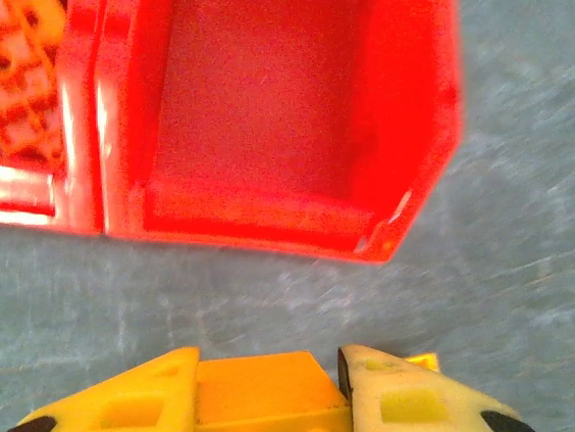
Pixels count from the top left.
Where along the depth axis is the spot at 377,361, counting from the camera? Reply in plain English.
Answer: Around 8.1 cm.
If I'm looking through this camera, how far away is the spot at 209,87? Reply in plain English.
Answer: 20.0 cm from the camera.
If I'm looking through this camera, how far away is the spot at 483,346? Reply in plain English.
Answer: I'd estimate 21.8 cm.
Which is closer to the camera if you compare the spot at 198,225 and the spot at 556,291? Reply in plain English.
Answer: Looks like the spot at 198,225.
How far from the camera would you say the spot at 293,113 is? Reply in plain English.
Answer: Close to 20.9 cm.
